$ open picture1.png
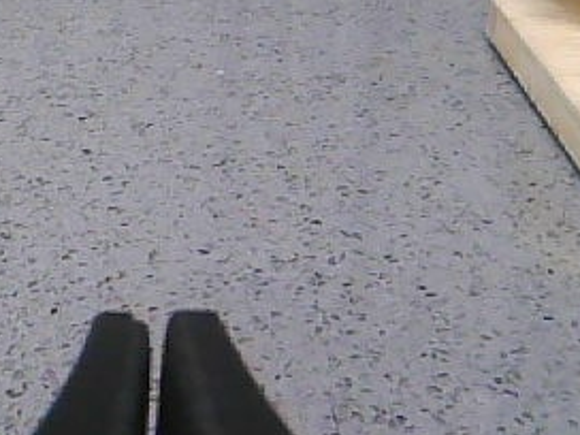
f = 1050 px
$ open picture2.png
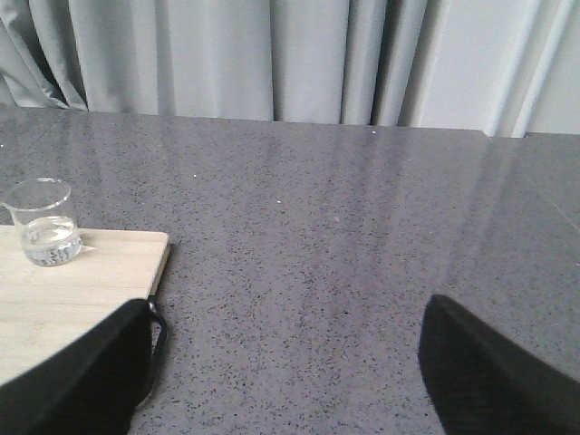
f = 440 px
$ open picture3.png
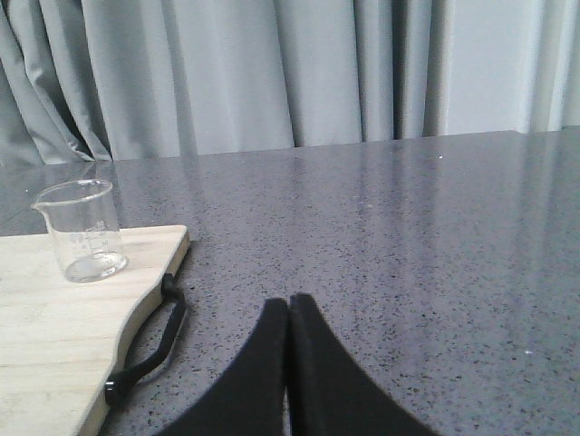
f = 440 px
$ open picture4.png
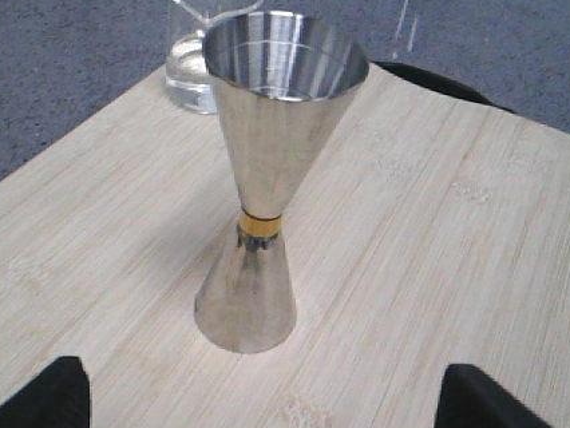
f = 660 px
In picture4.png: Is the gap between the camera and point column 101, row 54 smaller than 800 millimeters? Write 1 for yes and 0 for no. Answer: 1
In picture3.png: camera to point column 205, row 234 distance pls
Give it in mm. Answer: Approximately 421 millimeters.
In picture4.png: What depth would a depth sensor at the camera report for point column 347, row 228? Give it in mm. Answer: It's about 306 millimeters away.
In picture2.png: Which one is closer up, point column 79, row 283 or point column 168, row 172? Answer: Point column 79, row 283 sits closer.
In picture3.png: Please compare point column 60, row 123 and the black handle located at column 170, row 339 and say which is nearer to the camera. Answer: The nearer one is the black handle located at column 170, row 339.
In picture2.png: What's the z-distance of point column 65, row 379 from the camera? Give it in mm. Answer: I'd estimate 76 millimeters.
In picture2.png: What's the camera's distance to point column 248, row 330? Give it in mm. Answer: The depth is 359 millimeters.
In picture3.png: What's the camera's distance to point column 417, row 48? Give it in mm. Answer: Its depth is about 667 millimeters.
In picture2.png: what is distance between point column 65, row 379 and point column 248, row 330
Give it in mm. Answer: They're about 292 millimeters apart.
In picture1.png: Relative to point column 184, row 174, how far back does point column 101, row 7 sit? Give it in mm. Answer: It's 115 millimeters farther away.
